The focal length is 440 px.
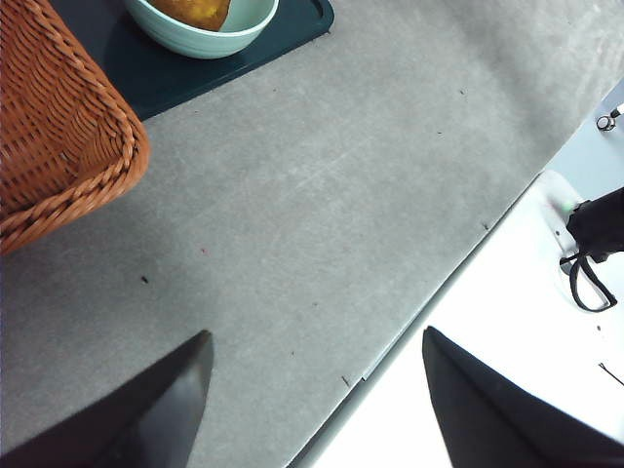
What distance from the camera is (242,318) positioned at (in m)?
0.310

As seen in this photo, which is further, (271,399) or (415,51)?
(415,51)

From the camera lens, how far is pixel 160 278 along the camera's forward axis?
0.296 m

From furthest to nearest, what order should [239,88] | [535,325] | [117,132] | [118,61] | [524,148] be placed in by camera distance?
[524,148] → [535,325] → [239,88] → [118,61] → [117,132]

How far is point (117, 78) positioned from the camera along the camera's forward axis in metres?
0.326

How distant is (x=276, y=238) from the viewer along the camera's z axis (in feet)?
1.121

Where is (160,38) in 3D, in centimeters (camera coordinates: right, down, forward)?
(-11.5, -14.2, 32.2)

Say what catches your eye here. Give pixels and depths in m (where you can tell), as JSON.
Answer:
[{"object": "golden oval fruit", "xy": [200, 11]}, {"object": "bowl", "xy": [210, 40], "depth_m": 0.316}]

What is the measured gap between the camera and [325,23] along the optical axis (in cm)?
43.3

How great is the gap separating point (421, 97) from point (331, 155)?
145 mm

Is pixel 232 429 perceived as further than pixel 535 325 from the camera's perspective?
No

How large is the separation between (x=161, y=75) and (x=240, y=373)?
0.757 feet

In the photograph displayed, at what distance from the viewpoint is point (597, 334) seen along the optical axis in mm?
458

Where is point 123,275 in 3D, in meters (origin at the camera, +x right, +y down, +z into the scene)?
(-0.126, 0.026, 0.286)

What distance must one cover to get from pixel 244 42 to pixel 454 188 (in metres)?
0.242

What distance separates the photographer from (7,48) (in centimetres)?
27.3

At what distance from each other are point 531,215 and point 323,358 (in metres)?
0.292

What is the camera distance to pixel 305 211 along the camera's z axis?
360mm
